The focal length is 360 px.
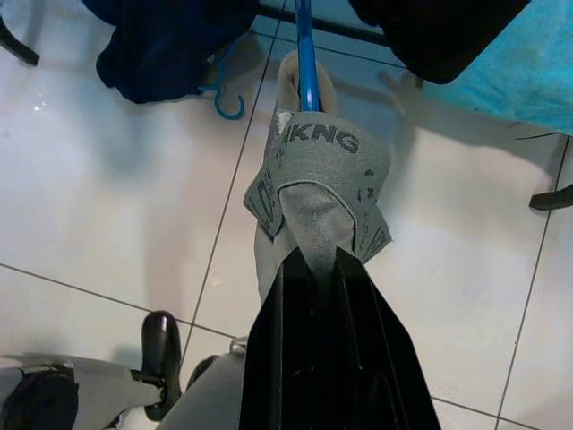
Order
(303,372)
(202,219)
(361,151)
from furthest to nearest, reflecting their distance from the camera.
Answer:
(202,219), (361,151), (303,372)

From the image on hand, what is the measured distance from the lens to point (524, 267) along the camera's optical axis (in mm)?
662

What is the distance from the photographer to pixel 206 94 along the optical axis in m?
0.722

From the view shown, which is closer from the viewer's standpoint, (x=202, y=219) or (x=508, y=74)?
(x=508, y=74)

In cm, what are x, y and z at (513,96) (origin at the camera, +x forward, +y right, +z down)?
(51.8, 32.6, -16.4)

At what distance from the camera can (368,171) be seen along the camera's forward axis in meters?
0.134

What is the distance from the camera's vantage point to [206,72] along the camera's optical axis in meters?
0.677

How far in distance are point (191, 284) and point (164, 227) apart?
0.399 feet

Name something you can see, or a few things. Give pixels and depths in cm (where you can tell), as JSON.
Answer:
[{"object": "grey garment", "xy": [318, 171], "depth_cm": 12.4}, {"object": "blue hanger", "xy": [306, 63]}]

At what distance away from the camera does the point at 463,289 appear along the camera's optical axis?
2.178 ft

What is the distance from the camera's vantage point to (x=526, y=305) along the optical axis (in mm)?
658

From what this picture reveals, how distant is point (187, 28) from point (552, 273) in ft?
2.579

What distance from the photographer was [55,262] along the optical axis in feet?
2.302

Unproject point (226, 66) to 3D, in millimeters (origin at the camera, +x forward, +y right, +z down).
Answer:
(724, -121, -288)

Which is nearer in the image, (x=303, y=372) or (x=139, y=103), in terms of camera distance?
(x=303, y=372)

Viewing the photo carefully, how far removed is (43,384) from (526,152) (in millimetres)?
811

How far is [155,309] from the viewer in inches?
26.66

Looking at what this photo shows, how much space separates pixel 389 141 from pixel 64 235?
66.1 centimetres
